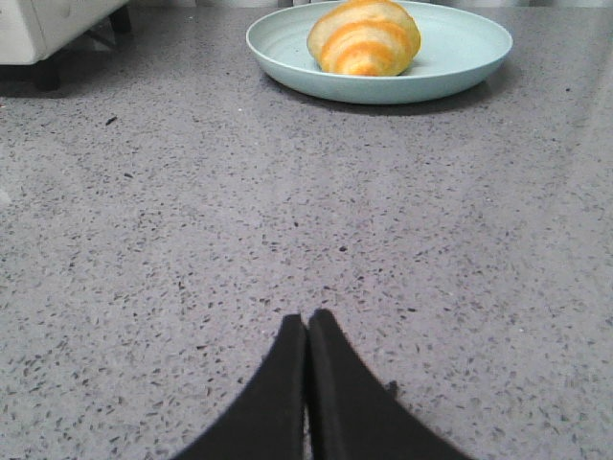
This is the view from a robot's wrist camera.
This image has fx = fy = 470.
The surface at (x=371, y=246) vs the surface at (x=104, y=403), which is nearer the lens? surface at (x=104, y=403)
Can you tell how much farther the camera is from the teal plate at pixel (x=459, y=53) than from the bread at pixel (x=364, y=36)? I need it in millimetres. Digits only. 64
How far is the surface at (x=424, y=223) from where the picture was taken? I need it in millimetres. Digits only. 222
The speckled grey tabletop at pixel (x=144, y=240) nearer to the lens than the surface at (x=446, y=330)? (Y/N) N.
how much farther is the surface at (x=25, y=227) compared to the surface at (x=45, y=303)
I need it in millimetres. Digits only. 38
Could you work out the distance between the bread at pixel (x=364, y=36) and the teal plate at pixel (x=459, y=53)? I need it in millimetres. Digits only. 107
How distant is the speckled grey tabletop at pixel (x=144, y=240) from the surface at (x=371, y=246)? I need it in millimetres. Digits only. 103
